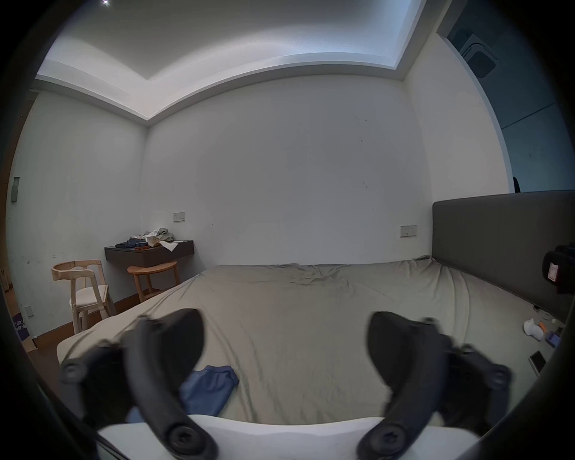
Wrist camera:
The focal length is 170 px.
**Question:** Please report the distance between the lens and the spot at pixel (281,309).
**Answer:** about 0.71 m

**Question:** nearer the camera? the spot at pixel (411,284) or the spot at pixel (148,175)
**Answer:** the spot at pixel (411,284)

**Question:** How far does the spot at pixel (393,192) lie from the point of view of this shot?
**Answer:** about 1.23 m

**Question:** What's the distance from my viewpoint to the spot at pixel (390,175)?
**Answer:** about 1.22 m

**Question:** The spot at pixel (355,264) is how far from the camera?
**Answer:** about 1.31 m

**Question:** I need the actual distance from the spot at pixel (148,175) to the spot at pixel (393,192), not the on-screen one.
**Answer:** about 2.73 m

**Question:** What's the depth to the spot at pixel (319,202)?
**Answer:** about 1.34 m

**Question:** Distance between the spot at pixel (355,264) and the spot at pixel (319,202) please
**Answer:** about 0.59 m

